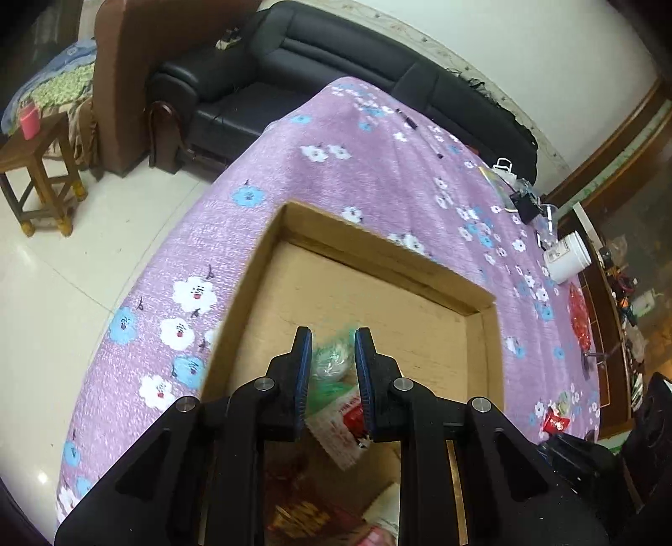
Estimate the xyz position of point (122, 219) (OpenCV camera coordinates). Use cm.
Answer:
(-92.3, -24.4, 83.6)

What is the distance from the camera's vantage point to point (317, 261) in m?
0.185

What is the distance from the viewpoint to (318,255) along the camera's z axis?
188 mm

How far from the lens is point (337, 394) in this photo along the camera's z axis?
136 mm

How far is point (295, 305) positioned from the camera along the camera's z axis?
0.534ft

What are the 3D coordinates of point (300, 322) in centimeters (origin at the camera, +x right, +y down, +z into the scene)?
(-2.0, 3.0, 15.9)

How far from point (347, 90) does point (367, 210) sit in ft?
0.984

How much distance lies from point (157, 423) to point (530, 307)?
0.420 m

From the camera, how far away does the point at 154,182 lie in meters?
0.979

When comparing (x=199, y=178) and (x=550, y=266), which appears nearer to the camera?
(x=550, y=266)

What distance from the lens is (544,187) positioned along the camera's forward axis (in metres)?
1.359

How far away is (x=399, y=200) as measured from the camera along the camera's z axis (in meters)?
0.262

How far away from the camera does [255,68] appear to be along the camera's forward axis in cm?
92.5

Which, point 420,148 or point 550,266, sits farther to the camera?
point 550,266

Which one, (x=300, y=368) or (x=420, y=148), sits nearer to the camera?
(x=300, y=368)

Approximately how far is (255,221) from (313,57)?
4.175 ft

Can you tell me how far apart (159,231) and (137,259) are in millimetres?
158

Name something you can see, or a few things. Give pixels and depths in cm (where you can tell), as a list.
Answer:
- shallow cardboard box [269,269]: 16.6 cm
- white tub [567,256]
- black sofa [336,76]
